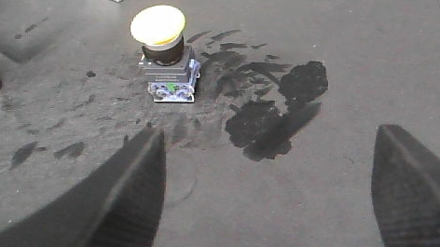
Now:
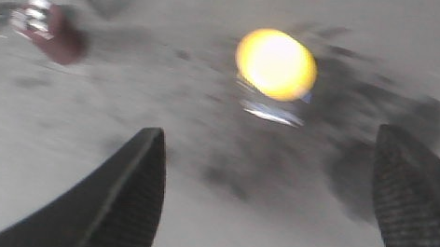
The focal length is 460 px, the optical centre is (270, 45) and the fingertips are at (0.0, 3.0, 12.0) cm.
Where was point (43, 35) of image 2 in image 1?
out of view
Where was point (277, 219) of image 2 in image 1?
[185, 175]
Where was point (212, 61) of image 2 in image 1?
[117, 73]
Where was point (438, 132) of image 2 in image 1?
[319, 82]
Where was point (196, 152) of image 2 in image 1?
[106, 141]
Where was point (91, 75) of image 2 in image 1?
[4, 105]
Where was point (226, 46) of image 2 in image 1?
[129, 60]
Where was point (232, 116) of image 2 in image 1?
[137, 107]
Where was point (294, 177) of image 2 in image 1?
[198, 140]
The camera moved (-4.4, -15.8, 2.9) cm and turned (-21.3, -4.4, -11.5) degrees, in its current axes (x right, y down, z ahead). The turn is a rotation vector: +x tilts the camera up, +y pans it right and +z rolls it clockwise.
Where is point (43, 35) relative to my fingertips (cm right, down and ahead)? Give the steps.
Same point in image 1: out of view, so can't triangulate
Depth by eye ≈ 31.4 cm
Right of the camera ≈ -15.3 cm
Down from the camera ≈ -0.6 cm
Offset = (right, down, depth) − fingertips = (-15.3, -0.6, 31.4) − (0.0, 3.0, 12.0) = (-15.3, -3.6, 19.4) cm
Would closing now pinch that exact spot? no
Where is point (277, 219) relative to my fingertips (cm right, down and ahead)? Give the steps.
Same point in image 1: (185, 175)
Lens distortion: small
Without the rotation = (185, 175) rotated by (21.3, 4.4, 11.5) degrees = (217, -14)
Shift in y = -14 − 219 = -233 px
Pixels from centre = -14 − 45 = -59 px
Depth = (focal length × move down − pixels from centre × move ahead) / shift = (460 × (-15.8) − (-59) × 2.9) / (-233) = (-7268 − (-171.1)) / (-233) = -7096.9 / (-233) = 30.5 cm
Right of the camera = (x − centre x) × depth / focal length = (277 − 270) × 30.5 / 460 = 0.5 cm
Down from the camera = (y − centre y) × depth / focal length = (219 − 45) × 30.5 / 460 = 11.5 cm
Offset = (right, down, depth) − fingertips = (0.5, 11.5, 30.5) − (0.0, 3.0, 12.0) = (0.5, 8.5, 18.5) cm
Would closing now pinch that exact spot? no
